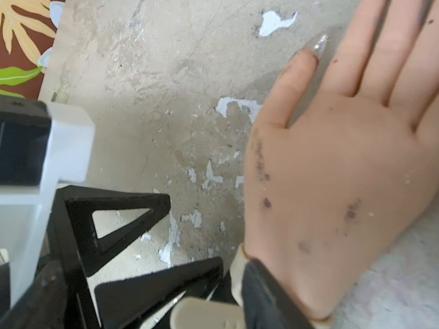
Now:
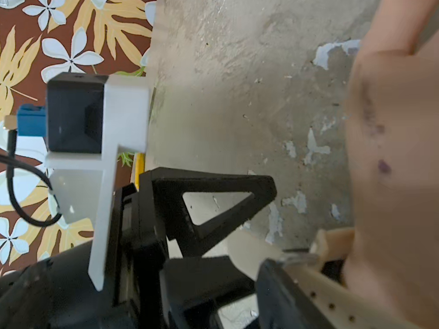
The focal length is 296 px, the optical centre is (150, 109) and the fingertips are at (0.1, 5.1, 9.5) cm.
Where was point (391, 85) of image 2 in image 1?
[274, 147]
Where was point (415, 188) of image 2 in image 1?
[283, 218]
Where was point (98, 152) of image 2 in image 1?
[35, 186]
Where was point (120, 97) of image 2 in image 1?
[68, 133]
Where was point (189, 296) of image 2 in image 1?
[122, 317]
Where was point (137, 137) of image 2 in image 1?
[78, 172]
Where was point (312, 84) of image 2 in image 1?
[213, 126]
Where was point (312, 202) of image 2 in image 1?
[206, 219]
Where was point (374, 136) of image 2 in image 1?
[262, 181]
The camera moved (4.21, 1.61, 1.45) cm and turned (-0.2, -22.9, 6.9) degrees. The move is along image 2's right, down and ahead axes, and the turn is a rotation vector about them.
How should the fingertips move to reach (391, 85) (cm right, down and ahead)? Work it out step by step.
Match in image 1: (274, 147)
Lens distortion: small
Without the rotation = (274, 147) rotated by (0.2, 22.9, -6.9) degrees = (458, 129)
Parallax in x = 458 - 391 = 67 px
Pixels from centre = 458 - 150 = 308 px
Depth = (focal length × move right - pixels from centre × move ahead) / parallax = (296 × 4.21 - 308 × 1.45) / 67 = (1246.16 - 446.6) / 67 = 799.56 / 67 = 11.9 cm
Right of the camera = (x - centre x) × depth / focal length = (391 - 150) × 11.9 / 296 = 9.7 cm
Down from the camera = (y - centre y) × depth / focal length = (85 - 109) × 11.9 / 296 = -1.0 cm
From the fingertips = (right, down, depth) - fingertips = (9.7, -1.0, 11.9) - (0.1, 5.1, 9.5) = (9.6, -6.1, 2.4) cm
Between the fingers? no
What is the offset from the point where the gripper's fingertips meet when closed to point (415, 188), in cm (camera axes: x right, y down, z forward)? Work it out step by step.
Match in image 1: (283, 218)
Lens distortion: small
Without the rotation = (283, 218) rotated by (0.2, 22.9, -6.9) degrees = (487, 224)
Parallax in x = 487 - 415 = 72 px
Pixels from centre = 487 - 150 = 337 px
Depth = (focal length × move right - pixels from centre × move ahead) / parallax = (296 × 4.21 - 337 × 1.45) / 72 = (1246.16 - 488.65) / 72 = 757.51 / 72 = 10.5 cm
Right of the camera = (x - centre x) × depth / focal length = (415 - 150) × 10.5 / 296 = 9.4 cm
Down from the camera = (y - centre y) × depth / focal length = (188 - 109) × 10.5 / 296 = 2.8 cm
From the fingertips = (right, down, depth) - fingertips = (9.4, 2.8, 10.5) - (0.1, 5.1, 9.5) = (9.3, -2.3, 1.0) cm
Between the fingers? no
